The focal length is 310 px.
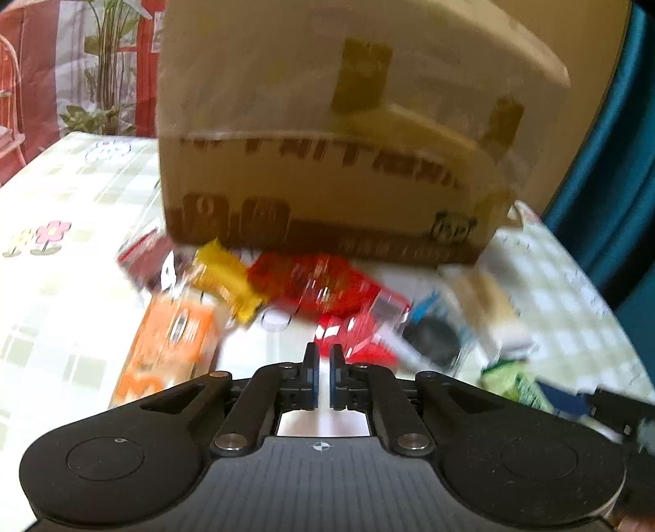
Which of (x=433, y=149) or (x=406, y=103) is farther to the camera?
(x=433, y=149)

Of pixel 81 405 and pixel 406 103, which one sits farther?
pixel 406 103

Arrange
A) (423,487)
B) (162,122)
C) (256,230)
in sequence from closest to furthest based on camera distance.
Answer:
(423,487) → (162,122) → (256,230)

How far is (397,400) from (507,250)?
1.221 feet

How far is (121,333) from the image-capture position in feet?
0.55

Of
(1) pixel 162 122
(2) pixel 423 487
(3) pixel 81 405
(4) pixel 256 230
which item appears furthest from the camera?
(4) pixel 256 230

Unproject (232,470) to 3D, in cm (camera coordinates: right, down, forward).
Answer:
(-1.9, 4.1, 5.0)

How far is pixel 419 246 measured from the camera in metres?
0.27

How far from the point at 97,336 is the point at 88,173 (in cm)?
25.2

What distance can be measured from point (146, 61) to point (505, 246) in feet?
3.56

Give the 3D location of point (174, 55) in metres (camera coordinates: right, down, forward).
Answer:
(-0.089, -0.125, 0.133)

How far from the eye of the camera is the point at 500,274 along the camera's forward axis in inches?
12.60

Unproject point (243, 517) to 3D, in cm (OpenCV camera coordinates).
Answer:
(-1.4, 4.3, 3.8)

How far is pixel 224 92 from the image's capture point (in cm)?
15.6

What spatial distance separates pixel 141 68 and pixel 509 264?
1.09m

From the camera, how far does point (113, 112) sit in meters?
0.70

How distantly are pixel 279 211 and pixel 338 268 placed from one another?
6.5 cm

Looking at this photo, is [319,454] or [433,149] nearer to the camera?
[319,454]

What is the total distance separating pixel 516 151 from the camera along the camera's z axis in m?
0.20

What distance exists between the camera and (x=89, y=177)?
0.28m

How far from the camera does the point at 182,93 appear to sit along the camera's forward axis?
152 mm

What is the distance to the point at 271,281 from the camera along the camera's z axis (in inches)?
8.69

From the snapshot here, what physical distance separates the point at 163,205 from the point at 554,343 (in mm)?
392
